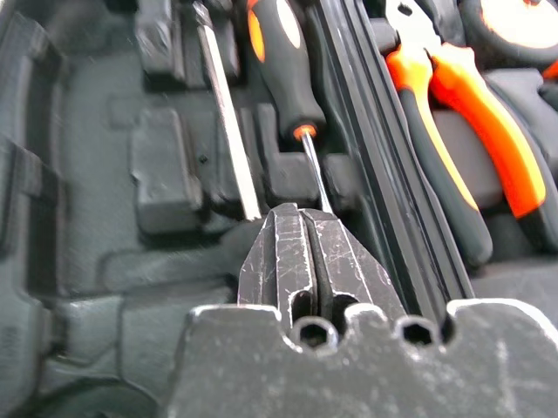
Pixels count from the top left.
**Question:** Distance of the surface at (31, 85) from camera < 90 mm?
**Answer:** no

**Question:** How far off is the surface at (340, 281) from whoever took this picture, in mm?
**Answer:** 66 mm

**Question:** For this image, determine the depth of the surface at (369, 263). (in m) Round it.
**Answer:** 0.07 m

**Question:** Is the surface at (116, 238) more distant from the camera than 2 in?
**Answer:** yes

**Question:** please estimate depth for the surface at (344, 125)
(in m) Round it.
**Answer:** 0.14 m

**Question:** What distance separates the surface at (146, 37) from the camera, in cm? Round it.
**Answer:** 15 cm

